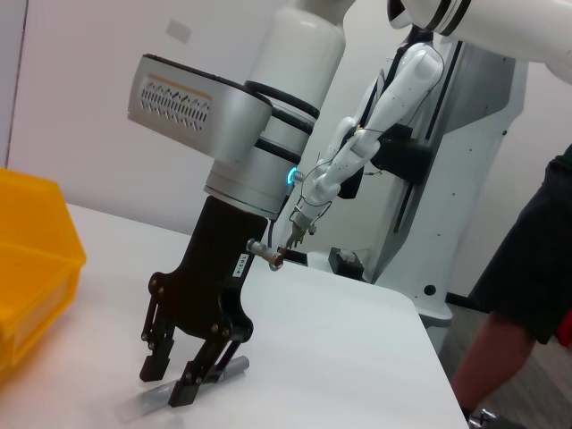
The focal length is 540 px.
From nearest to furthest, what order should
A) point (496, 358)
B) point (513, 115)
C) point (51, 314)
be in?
point (51, 314) < point (496, 358) < point (513, 115)

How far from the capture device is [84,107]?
0.760 meters

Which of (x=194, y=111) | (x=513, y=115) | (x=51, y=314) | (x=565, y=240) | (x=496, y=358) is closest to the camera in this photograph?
(x=194, y=111)

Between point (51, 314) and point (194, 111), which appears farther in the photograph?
point (51, 314)

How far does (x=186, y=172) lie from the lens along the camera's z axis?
2.556ft

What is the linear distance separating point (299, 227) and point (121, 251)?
1.440 metres

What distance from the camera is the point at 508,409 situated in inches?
85.24

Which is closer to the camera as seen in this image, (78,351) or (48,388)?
(48,388)

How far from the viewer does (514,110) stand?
1.916 m

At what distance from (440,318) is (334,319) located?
160.6 cm

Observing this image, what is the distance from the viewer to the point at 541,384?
2454mm

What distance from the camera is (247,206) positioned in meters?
0.352

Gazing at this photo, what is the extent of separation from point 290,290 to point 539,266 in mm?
909

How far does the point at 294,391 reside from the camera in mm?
473

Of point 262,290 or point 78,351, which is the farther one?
point 262,290

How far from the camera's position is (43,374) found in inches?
16.11

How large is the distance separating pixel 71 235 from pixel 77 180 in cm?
35.1

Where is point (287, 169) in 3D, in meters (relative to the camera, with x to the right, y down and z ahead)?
(0.005, -0.031, 0.359)

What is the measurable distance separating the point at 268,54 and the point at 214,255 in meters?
0.136

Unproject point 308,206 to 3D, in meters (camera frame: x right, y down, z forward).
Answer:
(0.107, -0.037, 2.016)

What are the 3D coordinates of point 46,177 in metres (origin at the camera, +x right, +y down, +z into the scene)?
(-0.333, -0.057, 0.786)

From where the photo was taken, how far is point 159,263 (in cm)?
65.4

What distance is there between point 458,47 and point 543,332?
103.7cm
